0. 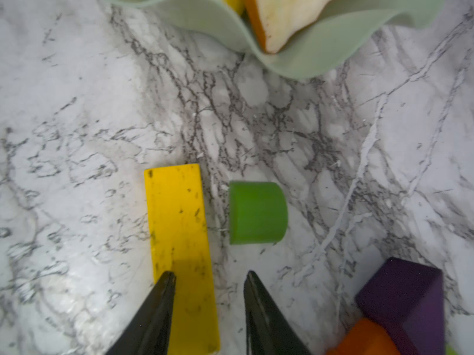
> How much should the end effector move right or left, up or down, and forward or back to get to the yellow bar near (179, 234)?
1.7 cm to the left, then 1.5 cm up, then 1.6 cm forward.
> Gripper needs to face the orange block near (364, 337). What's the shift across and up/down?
9.2 cm to the right, then 4.9 cm down.
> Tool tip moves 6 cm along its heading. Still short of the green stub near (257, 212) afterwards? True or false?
False.
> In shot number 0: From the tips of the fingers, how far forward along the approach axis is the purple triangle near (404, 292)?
About 1.4 cm.
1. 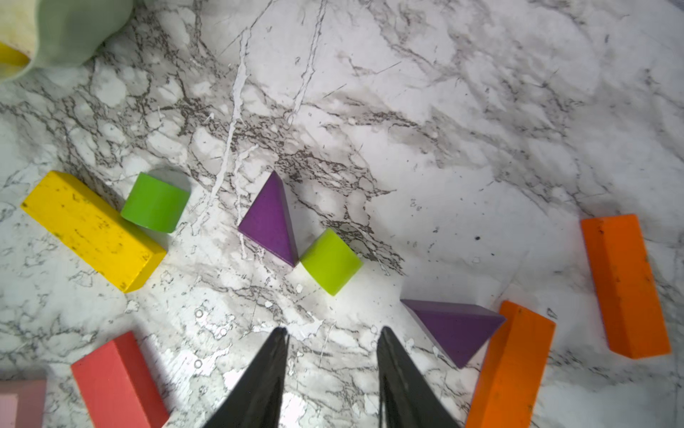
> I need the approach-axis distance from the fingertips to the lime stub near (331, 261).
About 6.3 cm.
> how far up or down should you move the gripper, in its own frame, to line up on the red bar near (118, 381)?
6.6 cm down.
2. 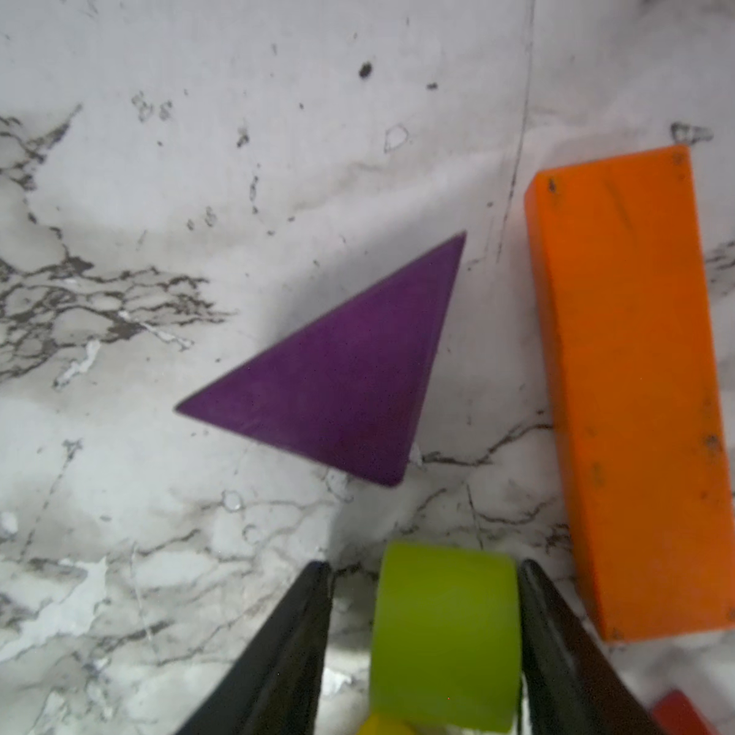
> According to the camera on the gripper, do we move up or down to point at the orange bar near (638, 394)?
Up.
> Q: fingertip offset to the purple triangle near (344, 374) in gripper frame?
1.3 cm to the left, then 5.5 cm up, then 0.4 cm back.
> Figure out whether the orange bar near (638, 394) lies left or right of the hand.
Right.
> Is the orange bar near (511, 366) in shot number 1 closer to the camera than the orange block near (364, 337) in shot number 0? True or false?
False.
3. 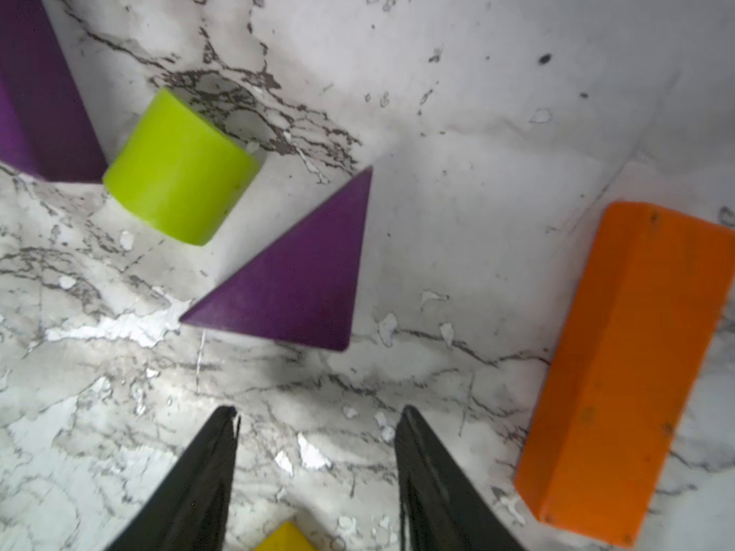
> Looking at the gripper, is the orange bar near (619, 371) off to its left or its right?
Right.
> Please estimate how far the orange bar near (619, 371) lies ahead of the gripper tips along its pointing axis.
About 1.0 cm.
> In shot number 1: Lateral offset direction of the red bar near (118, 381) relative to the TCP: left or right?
Left.
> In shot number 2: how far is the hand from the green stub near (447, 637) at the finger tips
About 1.8 cm.
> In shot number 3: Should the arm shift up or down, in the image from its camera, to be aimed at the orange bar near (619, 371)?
Up.
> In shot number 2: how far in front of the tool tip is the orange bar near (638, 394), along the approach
About 0.5 cm.
